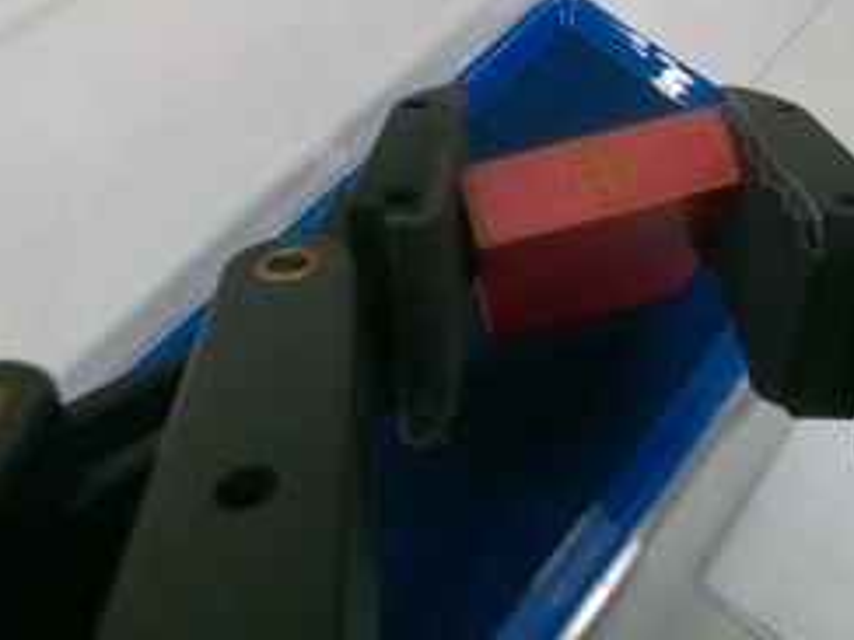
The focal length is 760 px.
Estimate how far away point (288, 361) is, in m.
0.063
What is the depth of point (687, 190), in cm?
9.8
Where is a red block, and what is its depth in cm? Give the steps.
Location: (593, 211)
Opposite edges: (481, 253), (732, 190)
Apparent span = √((732 − 481)² + (253 − 190)²) = 259 px
True span ≈ 3.4 cm
Depth = focal length × true span ÷ apparent span = 760 × 3.4 ÷ 259 = 10.0 cm
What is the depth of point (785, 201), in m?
0.086
